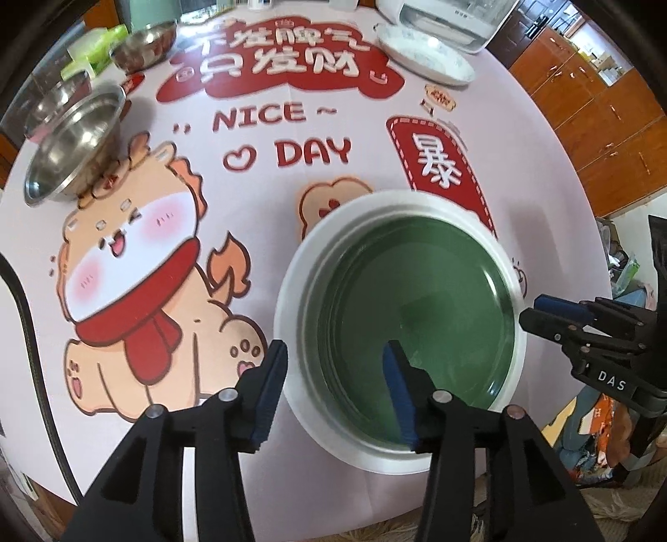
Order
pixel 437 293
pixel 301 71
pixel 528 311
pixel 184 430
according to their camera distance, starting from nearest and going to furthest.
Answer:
pixel 184 430 < pixel 528 311 < pixel 437 293 < pixel 301 71

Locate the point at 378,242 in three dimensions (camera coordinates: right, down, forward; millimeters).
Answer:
(35, -30, 188)

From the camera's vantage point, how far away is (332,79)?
0.775ft

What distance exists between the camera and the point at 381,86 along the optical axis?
0.815 feet

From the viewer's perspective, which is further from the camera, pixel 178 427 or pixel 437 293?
pixel 437 293

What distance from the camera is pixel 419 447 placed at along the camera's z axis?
6.6 cm

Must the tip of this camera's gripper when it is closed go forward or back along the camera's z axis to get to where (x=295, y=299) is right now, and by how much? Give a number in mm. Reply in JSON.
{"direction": "forward", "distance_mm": 30}

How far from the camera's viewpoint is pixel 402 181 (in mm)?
219

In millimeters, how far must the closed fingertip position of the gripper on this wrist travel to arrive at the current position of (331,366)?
41

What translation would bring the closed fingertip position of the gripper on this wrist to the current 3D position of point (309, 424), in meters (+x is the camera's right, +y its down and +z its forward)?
(-0.014, 0.057, 0.018)

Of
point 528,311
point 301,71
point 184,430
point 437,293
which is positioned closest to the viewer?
point 184,430

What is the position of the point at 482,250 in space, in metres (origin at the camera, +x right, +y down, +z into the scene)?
(0.135, -0.029, 0.201)

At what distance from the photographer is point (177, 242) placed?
171 millimetres

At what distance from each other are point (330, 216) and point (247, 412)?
0.140m

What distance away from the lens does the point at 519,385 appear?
0.202 metres

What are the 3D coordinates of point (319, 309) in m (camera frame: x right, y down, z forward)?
(-0.008, 0.017, 0.166)

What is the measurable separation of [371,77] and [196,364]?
367 millimetres

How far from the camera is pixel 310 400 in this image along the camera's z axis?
0.497 feet

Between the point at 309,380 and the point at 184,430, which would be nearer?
the point at 184,430

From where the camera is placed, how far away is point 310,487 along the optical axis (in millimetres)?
153

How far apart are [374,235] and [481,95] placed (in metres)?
0.391

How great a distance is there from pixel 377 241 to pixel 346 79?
0.737ft

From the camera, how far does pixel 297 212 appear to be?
0.636ft

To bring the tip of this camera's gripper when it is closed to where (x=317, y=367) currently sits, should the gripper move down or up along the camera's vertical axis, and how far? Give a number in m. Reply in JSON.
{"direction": "down", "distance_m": 0.020}

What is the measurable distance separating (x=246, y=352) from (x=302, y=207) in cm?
11.7

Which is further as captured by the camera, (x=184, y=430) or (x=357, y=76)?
(x=357, y=76)

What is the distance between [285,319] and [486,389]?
0.179 m
